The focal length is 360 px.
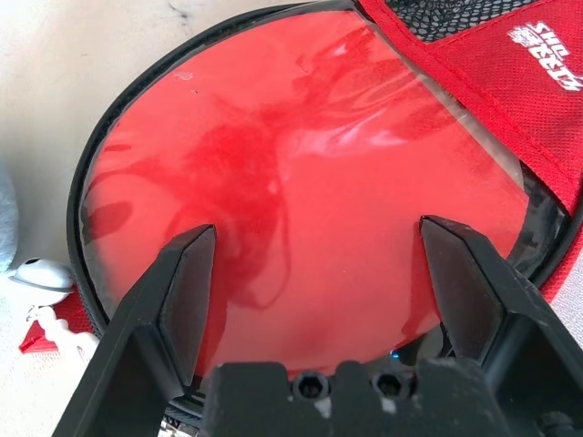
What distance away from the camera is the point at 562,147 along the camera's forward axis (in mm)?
129

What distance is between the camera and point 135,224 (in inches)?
5.32

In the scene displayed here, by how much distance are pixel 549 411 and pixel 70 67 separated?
0.23 metres

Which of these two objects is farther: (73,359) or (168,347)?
(73,359)

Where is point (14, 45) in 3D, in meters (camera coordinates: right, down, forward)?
(-0.149, -0.093, 0.191)

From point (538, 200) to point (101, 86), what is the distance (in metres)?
0.20

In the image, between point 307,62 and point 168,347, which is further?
point 307,62

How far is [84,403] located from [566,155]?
160 mm

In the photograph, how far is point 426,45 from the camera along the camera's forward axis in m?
0.15

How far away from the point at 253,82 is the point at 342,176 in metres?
0.06

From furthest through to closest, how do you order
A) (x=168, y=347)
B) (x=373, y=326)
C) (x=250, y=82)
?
(x=250, y=82) → (x=373, y=326) → (x=168, y=347)

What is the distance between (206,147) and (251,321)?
2.84 inches

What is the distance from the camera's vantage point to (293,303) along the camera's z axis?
11.9 cm

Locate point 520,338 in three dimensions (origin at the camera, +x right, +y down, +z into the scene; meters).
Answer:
(0.047, 0.024, 0.073)

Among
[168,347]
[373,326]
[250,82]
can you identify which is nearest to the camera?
[168,347]

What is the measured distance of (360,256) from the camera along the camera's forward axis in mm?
123

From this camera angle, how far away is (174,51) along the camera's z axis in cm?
16.8

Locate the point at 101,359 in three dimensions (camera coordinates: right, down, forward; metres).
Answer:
(-0.037, 0.027, 0.069)

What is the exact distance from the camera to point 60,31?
0.19m

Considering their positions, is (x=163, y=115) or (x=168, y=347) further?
(x=163, y=115)

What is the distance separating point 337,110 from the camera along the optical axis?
14.6 centimetres

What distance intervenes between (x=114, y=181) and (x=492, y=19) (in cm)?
17.5

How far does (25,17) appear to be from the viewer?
200 millimetres
